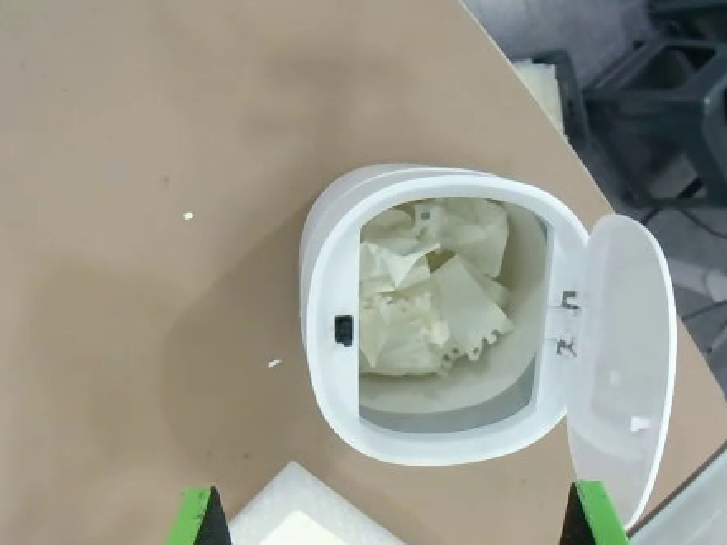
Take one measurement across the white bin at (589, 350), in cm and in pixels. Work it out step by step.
True size ~ 13.3 cm
Opposite edges: (451, 463), (523, 185)
Size in the image = sqrt((523 - 451)**2 + (463 - 185)**2) = 287 px
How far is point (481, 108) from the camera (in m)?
0.357
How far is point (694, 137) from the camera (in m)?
0.960
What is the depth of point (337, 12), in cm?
31.4
